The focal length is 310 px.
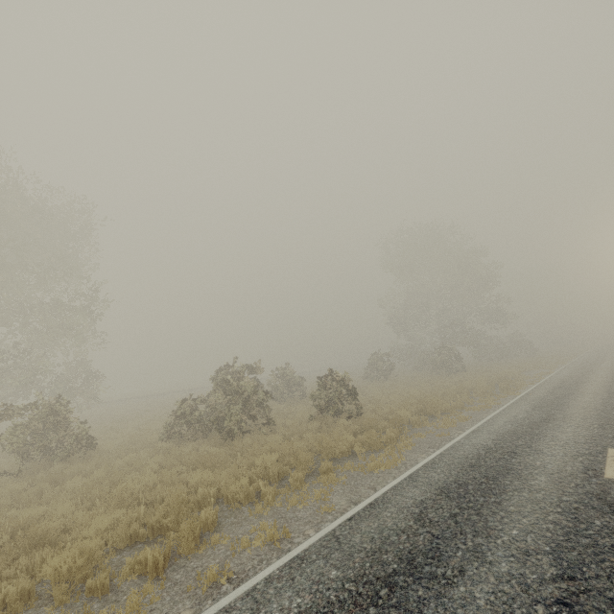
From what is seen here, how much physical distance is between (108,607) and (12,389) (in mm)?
26427

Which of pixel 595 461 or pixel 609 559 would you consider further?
pixel 595 461

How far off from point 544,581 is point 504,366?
101 ft

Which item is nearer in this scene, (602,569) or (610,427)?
(602,569)

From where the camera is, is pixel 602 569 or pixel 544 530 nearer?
pixel 602 569

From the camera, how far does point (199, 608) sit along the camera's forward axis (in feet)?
13.8

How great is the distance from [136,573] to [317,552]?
120 inches

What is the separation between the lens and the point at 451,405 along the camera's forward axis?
1509 centimetres

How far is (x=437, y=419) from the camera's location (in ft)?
41.8

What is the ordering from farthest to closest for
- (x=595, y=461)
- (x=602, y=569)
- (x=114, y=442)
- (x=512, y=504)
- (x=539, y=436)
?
(x=114, y=442) > (x=539, y=436) > (x=595, y=461) > (x=512, y=504) > (x=602, y=569)

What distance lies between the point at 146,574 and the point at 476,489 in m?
6.20

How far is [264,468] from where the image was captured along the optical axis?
8.79 m

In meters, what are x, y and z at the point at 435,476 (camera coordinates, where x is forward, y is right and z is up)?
(7.13, 2.97, -3.93)

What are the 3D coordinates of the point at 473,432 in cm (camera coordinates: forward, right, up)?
(1029, 558, -420)

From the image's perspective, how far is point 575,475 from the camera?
624cm

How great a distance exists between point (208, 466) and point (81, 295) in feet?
55.1

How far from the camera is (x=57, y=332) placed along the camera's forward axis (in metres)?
20.2

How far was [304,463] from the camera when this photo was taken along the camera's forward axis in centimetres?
867

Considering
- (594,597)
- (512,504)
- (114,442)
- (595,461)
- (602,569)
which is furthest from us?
(114,442)

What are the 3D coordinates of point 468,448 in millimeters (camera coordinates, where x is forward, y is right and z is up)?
(8711, 4587, -4015)
